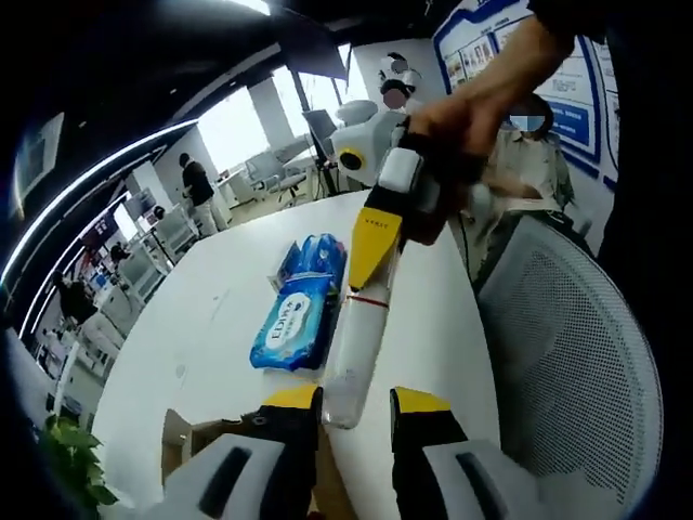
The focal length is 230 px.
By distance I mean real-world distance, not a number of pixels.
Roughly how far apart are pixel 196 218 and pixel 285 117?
8.000 feet

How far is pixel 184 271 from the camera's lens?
2.488ft

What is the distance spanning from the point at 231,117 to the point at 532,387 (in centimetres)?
514.1

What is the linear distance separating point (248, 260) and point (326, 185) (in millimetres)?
594

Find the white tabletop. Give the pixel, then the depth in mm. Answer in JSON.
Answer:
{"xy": [206, 336], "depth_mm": 428}

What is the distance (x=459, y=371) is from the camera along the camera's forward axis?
0.253 meters

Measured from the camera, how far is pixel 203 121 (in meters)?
2.975

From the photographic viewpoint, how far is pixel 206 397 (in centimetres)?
31.0

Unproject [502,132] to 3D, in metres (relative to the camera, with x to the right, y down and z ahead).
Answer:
(0.686, -0.700, 0.735)

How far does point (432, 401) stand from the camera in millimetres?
88

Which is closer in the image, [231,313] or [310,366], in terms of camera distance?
[310,366]

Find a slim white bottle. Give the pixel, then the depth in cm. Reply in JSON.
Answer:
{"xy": [357, 347], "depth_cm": 12.8}

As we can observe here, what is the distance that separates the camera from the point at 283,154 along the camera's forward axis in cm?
345.3

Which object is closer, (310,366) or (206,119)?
(310,366)

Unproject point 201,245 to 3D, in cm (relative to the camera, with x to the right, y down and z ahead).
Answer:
(-75.0, -17.6, 91.3)

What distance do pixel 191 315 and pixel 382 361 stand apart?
1.763ft

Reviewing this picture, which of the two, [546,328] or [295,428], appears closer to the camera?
[295,428]

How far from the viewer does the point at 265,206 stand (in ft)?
11.192

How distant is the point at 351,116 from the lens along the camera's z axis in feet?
0.571
